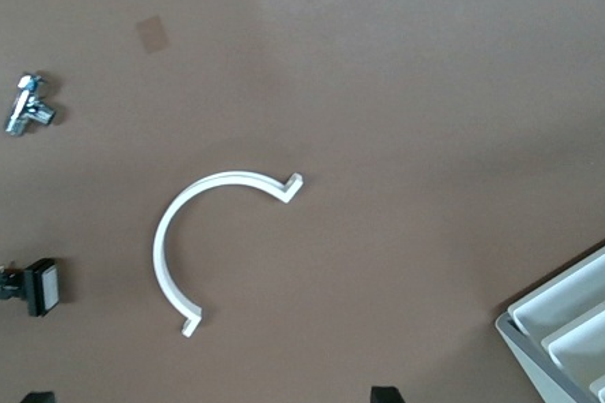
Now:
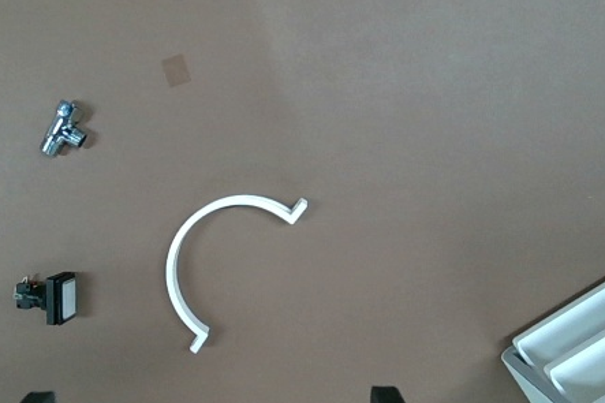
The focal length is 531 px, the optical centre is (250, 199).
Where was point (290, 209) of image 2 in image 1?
[283, 186]
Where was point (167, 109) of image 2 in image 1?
[145, 80]
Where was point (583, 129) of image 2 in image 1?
[591, 91]
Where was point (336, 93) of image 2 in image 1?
[332, 58]
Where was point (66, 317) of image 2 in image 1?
[48, 307]
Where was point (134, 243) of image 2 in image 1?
[116, 226]
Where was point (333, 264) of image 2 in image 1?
[329, 240]
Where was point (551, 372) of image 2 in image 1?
[548, 346]
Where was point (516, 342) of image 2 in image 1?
[512, 310]
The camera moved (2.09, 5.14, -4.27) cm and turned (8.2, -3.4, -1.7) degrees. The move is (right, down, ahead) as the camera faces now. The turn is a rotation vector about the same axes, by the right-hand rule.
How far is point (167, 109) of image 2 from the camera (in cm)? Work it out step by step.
Match in image 1: (145, 80)
Lens distortion: small
With the camera's turn undone = (145, 80) rotated by (-8.2, 3.4, 1.7) degrees = (182, 156)
Disparity in y = 156 − 109 = 47 px
Pixels from centre = 156 − 199 = -43 px
Depth = (focal length × move down − pixels from centre × move ahead) ÷ disparity = (531 × 5.14 − (-43) × (-4.27)) ÷ 47 = (2729.34 − 183.61) ÷ 47 = 2545.73 ÷ 47 = 54.2 cm
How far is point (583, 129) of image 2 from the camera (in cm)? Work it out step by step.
Match in image 1: (591, 91)
Lens distortion: small
With the camera's turn undone = (591, 91) rotated by (-8.2, 3.4, 1.7) degrees = (633, 176)
Disparity in x = 633 − 583 = 50 px
Pixels from centre = 633 − 250 = 383 px
Depth = (focal length × move right − pixels from centre × move ahead) ÷ disparity = (531 × 2.09 − 383 × (-4.27)) ÷ 50 = (1109.79 − (-1635.41)) ÷ 50 = 2745.2 ÷ 50 = 54.9 cm
